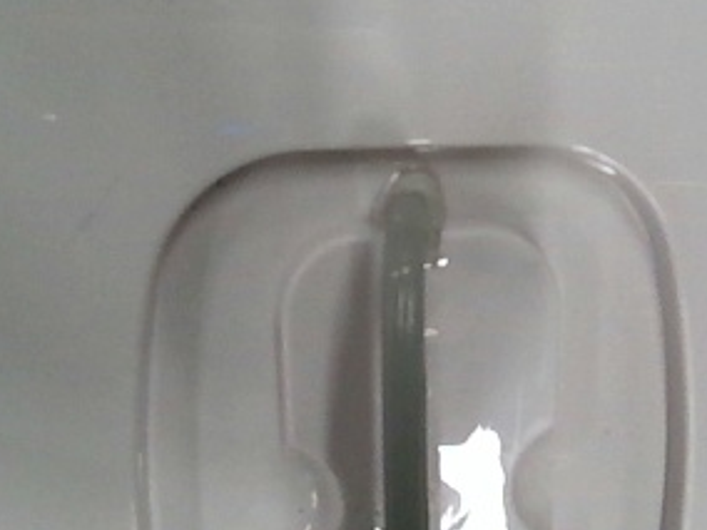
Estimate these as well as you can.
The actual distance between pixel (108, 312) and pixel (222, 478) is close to 36 millimeters.
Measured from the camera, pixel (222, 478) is 176 millimeters away.
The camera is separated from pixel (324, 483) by 173 millimeters.
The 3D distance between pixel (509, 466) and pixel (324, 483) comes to 36 millimeters.
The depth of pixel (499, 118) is 168 millimeters.
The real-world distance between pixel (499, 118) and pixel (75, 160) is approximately 71 millimeters.
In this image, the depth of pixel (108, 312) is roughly 170 millimeters.
